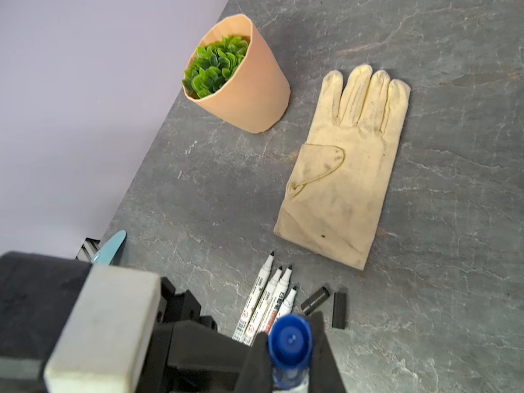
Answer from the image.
**A rope from the camera is just long enough to reach the cream glove. Would it reach the blue pen cap at x=289, y=340 too?**
yes

**If a photographer sorted just the blue pen cap at x=289, y=340 and the cream glove into near and far layers, would the blue pen cap at x=289, y=340 go in the foreground or the background?**
the foreground

**If a slot were just wide enough for the blue pen cap at x=289, y=340 to pass through, could the cream glove pass through it too?**
no

**Suppose you set the blue pen cap at x=289, y=340 and the cream glove one over the other. Which one could be fully concealed beneath the other, the blue pen cap at x=289, y=340 or the cream glove?**
the blue pen cap

